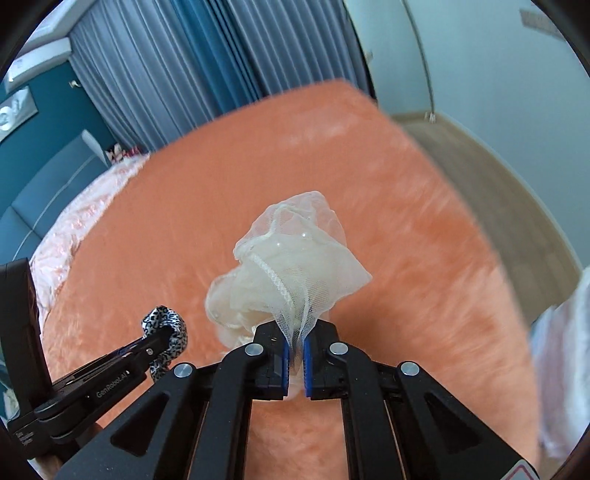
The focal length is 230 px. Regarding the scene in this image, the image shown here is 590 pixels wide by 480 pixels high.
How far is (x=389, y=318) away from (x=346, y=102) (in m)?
0.715

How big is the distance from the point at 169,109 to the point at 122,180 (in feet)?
2.635

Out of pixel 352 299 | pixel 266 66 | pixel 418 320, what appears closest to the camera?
pixel 418 320

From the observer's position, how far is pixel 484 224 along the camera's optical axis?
2.353 ft

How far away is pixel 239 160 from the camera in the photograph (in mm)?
565

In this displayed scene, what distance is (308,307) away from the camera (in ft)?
0.310

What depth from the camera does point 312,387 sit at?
0.211 feet

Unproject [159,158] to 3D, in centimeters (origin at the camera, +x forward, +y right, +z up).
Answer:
(110.7, -81.6, 53.3)

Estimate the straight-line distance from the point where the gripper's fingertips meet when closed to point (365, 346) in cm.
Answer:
10.4

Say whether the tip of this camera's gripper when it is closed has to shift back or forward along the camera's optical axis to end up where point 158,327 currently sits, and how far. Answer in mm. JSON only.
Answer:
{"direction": "forward", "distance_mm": 29}

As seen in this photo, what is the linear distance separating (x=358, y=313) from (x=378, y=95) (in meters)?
1.824

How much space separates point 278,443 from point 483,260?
0.946 feet

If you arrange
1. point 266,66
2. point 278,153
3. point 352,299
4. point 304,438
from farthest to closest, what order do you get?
point 266,66
point 278,153
point 352,299
point 304,438

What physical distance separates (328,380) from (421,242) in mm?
226

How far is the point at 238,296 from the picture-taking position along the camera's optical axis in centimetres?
12.0

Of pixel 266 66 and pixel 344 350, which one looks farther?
pixel 266 66

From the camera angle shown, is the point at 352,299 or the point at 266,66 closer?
the point at 352,299

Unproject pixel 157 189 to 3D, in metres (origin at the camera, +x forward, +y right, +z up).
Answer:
(0.702, -0.504, 0.213)

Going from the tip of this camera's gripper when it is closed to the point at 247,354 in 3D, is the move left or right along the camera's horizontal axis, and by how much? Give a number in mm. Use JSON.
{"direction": "left", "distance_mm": 19}

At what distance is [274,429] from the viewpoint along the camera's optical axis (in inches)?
6.48

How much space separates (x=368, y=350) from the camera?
18.8 centimetres

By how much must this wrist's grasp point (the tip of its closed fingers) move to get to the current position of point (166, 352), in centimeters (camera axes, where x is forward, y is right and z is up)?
(1.7, -10.4, -4.6)

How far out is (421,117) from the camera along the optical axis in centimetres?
142.8

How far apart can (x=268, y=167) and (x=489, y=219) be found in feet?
3.057

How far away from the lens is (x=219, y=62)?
3.949 feet

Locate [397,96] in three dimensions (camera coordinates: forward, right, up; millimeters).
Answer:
(1395, 804, 1202)

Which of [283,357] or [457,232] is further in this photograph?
[457,232]
